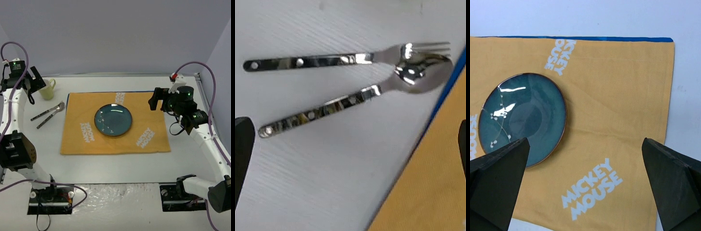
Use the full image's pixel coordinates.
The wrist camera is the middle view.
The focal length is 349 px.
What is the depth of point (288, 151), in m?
0.367
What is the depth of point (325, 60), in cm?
35.9
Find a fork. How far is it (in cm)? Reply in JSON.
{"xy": [346, 58], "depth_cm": 36.5}
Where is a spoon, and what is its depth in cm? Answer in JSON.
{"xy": [346, 102], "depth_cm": 36.3}
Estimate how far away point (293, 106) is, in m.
0.366
